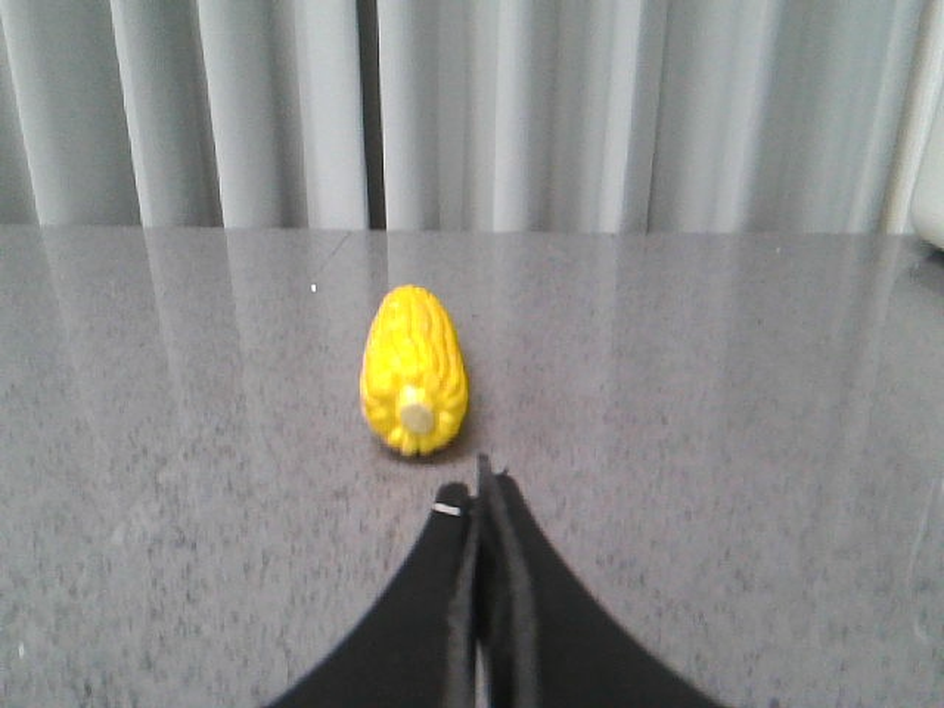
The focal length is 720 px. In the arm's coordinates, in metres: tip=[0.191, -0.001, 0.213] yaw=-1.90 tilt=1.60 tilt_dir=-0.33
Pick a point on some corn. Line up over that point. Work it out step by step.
Corn: at (415, 384)
Spot straight below the gripper: below the image
Gap right in the image ≈ -0.030 m
Gap up in the image ≈ 0.196 m
Image right, in the arm's axes = (cos(yaw), sin(yaw)) = (cos(-1.90), sin(-1.90)) = (-0.323, -0.946)
Image up, in the arm's axes = (-sin(yaw), cos(yaw)) = (0.946, -0.323)
Move = gap right × image right + gap up × image up = -0.030 × (-0.323, -0.946) + 0.196 × (0.946, -0.323) = (0.195, -0.035) m
New position = tip + move = (0.191, -0.001) + (0.195, -0.035) = (0.386, -0.036) m
Length of the move = √(0.195² + (-0.035)²) = 0.198 m
Already lined up (within 0.02 m)? 0.198 ≥ 0.02, so no
